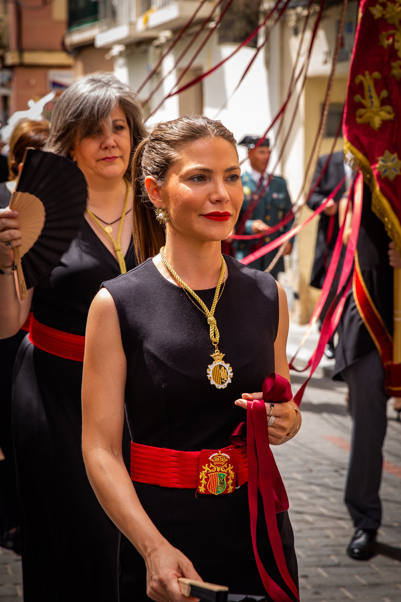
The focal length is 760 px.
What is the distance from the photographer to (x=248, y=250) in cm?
767

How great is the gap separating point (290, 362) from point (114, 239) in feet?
2.73

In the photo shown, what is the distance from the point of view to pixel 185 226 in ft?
6.31

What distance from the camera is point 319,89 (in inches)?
434

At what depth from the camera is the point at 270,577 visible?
1944 millimetres

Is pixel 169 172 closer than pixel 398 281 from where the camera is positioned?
Yes

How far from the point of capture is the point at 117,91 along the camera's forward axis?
10.0 ft

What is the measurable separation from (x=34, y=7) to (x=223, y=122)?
18.9m

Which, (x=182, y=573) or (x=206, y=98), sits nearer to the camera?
(x=182, y=573)

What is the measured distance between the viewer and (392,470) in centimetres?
525

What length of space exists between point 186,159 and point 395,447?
4.36 m

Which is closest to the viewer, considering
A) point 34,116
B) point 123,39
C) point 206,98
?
point 34,116

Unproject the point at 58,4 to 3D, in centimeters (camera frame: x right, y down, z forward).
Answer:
(-557, -1162, 2992)

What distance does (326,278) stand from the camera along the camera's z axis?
344cm

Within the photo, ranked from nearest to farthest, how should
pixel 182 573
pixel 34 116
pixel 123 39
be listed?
1. pixel 182 573
2. pixel 34 116
3. pixel 123 39

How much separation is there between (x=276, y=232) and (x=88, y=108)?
5.17 meters

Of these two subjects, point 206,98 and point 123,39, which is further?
point 123,39

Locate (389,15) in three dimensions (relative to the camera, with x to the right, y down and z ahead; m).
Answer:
(0.86, -1.31, 3.50)

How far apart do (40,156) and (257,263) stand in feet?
17.4

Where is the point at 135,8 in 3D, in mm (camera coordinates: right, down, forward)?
(-1440, -6468, 16922)

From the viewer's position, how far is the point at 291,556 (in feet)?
6.64

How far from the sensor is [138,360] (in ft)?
6.30

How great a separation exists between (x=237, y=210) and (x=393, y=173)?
191 centimetres
